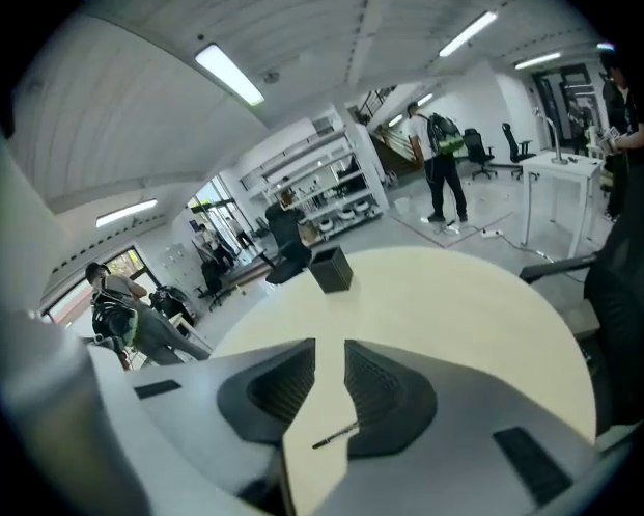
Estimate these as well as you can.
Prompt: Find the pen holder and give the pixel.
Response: (331, 270)

